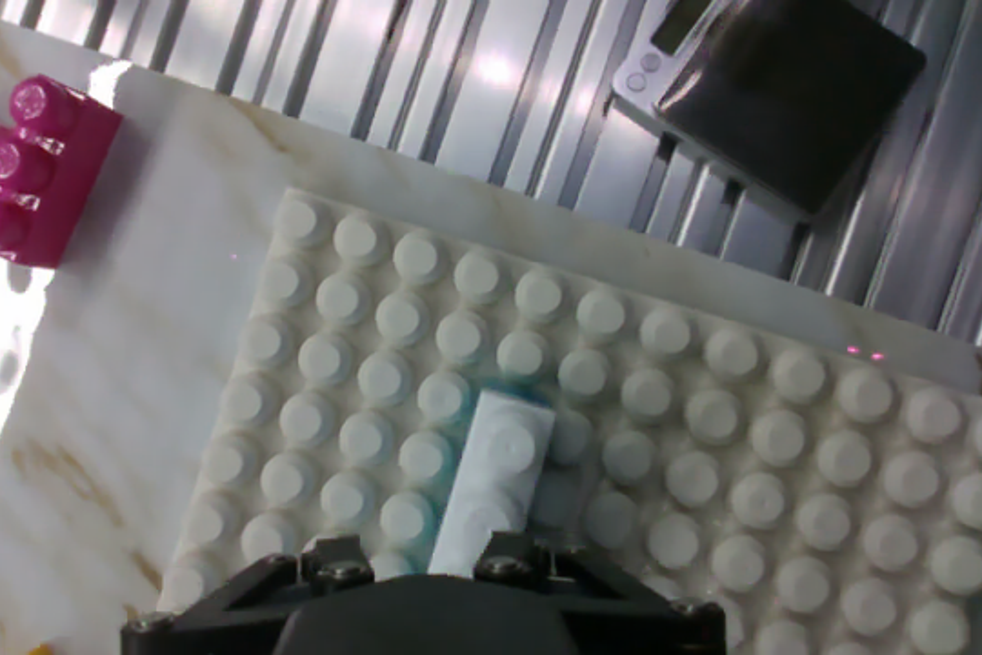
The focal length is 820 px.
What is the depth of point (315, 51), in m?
0.46
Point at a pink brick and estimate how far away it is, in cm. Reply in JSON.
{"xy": [42, 162], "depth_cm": 41.5}
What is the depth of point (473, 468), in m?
0.32
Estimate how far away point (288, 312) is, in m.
0.42
